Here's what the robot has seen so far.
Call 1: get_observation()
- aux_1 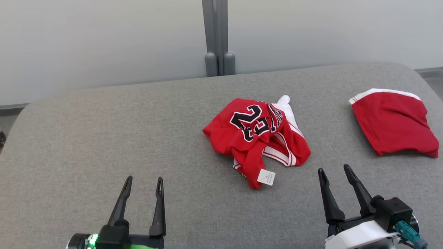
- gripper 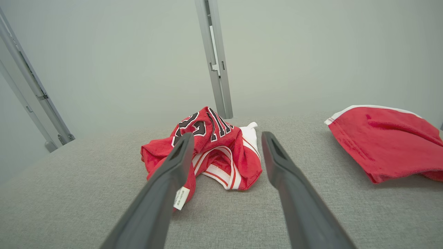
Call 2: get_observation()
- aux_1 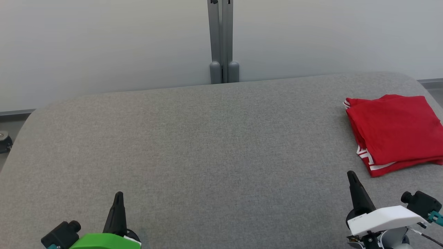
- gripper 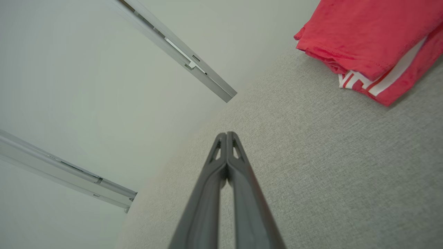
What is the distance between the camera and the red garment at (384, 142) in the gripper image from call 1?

Approximately 24.2 centimetres

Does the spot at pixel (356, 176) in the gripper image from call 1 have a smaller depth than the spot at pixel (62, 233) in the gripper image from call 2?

Yes

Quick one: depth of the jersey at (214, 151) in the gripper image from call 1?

Approximately 30.3 centimetres

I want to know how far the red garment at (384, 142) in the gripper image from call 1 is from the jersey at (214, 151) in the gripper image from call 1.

Approximately 25.9 centimetres

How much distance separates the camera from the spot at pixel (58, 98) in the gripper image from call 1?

Approximately 96.3 centimetres

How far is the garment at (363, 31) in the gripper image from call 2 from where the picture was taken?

Approximately 18.5 centimetres

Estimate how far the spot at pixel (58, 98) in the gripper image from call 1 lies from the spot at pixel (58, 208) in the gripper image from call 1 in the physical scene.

Approximately 100.3 centimetres

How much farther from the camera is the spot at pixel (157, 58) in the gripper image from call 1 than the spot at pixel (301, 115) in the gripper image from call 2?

53.0 centimetres

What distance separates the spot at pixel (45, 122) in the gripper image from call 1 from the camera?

Approximately 96.9 centimetres

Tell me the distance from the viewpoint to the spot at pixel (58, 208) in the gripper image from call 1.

Approximately 28.7 centimetres

